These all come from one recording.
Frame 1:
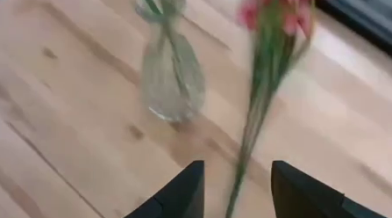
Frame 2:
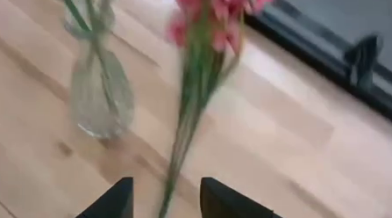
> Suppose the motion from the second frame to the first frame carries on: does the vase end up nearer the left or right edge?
Right
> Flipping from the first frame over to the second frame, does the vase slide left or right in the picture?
Left
